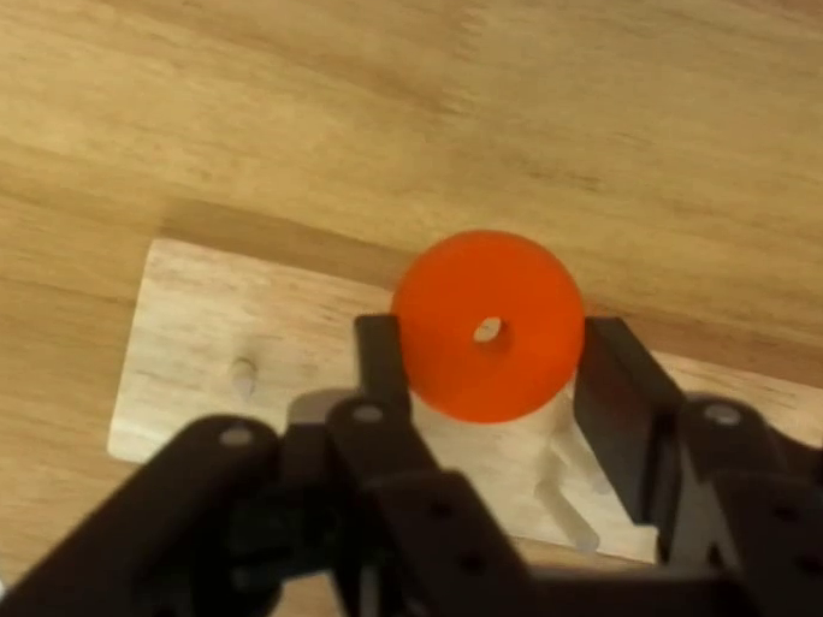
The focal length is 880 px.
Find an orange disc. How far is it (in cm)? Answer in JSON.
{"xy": [487, 374], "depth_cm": 16.4}
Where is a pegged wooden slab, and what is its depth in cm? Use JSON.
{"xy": [242, 320], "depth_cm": 21.4}
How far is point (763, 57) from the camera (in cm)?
22.0
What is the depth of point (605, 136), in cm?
21.9
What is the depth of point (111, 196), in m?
0.209
